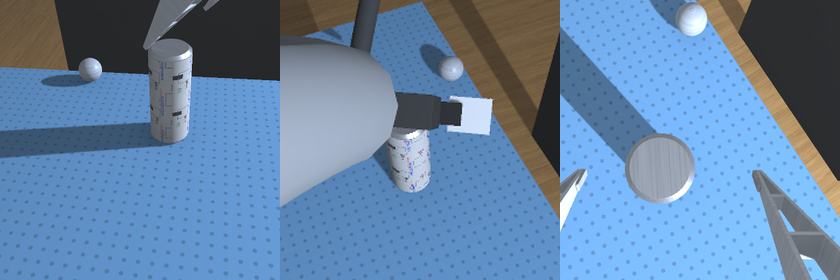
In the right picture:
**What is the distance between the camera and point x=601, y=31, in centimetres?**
35.9 centimetres

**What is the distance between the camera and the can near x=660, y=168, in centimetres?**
20.5 centimetres

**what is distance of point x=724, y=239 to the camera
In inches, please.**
13.0 inches

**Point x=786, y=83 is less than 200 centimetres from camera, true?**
yes

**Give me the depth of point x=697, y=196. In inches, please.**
13.2 inches

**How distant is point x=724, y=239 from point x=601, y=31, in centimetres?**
30.5 centimetres

